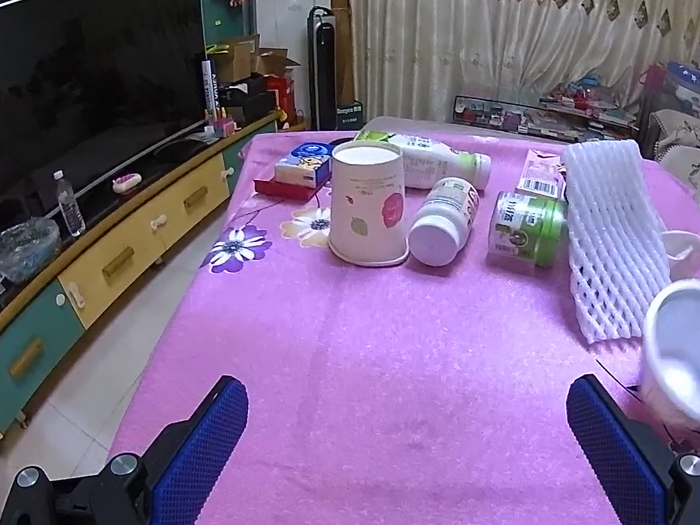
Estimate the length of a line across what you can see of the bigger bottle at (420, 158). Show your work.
Physical size ≈ 5.6 cm
Edges: (415, 189), (424, 137)
Apparent size = √((424 - 415)² + (189 - 137)²) = 53 px
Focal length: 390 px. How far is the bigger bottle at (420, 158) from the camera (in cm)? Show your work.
Depth = focal length × physical size / apparent size = 390 × 5.6 / 53 = 41.2 cm
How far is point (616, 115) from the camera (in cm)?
221.7
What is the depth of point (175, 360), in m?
0.221
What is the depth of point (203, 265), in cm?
30.3
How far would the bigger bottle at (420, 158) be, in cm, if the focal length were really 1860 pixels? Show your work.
Depth = focal length × physical size / apparent size = 1860 × 5.6 / 53 = 196.5 cm
